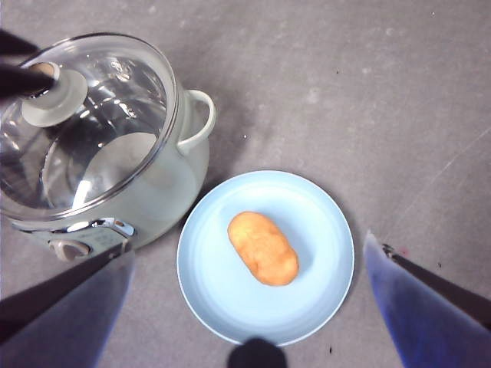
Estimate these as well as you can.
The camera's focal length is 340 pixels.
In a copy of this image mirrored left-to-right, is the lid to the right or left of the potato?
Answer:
right
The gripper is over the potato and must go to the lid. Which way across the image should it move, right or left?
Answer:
left
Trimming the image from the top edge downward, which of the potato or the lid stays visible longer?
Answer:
the potato
